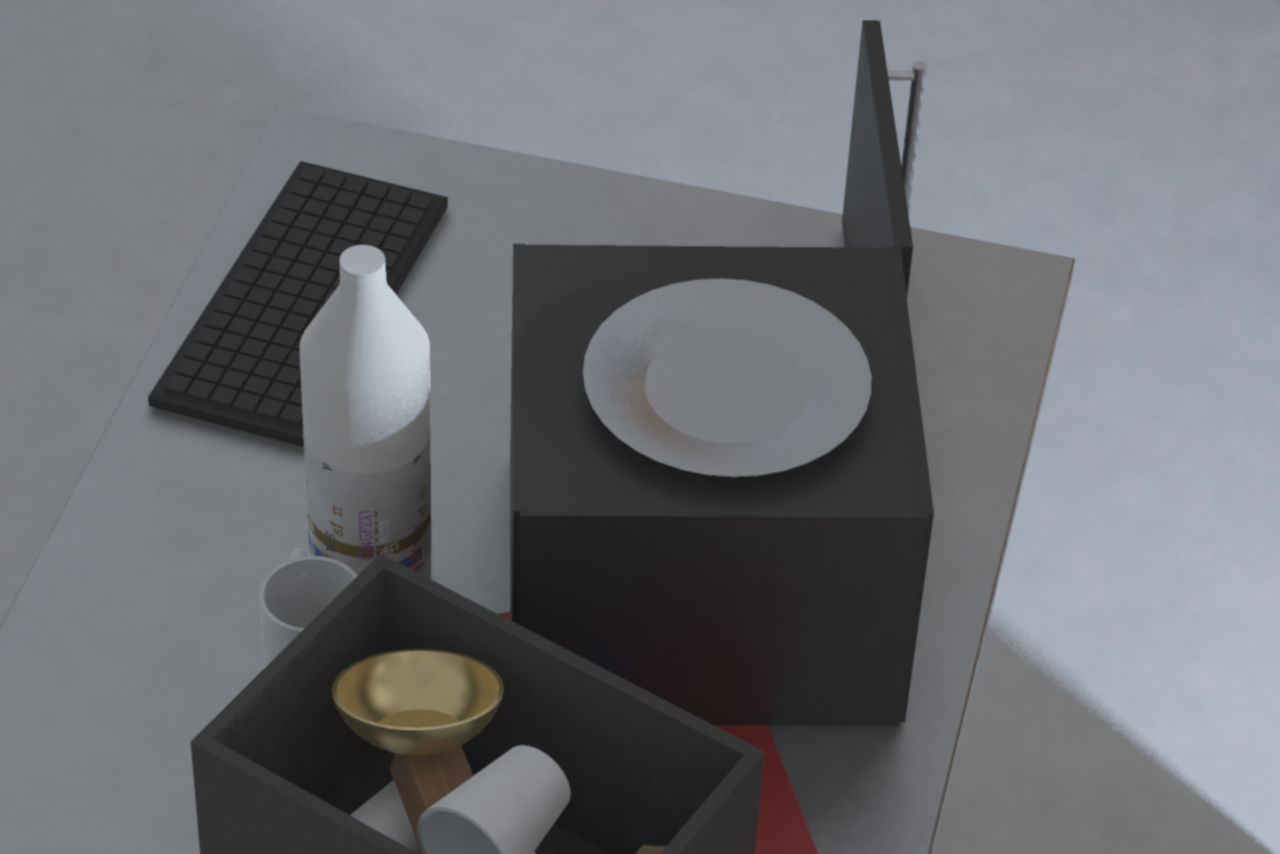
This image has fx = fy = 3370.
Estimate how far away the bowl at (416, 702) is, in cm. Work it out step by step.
Physical size ≈ 10.6 cm
Edges: (335, 702), (499, 702)
Apparent size = 499 − 335 = 164 px
Distance = focal length × physical size / apparent size = 3370 × 10.6 / 164 = 217.8 cm
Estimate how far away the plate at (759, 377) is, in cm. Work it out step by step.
Physical size ≈ 19.5 cm
Edges: (584, 377), (870, 377)
Apparent size = 870 − 584 = 286 px
Distance = focal length × physical size / apparent size = 3370 × 19.5 / 286 = 229.8 cm
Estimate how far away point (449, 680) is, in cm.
221.6
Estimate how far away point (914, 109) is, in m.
2.63
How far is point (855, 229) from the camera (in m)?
2.66
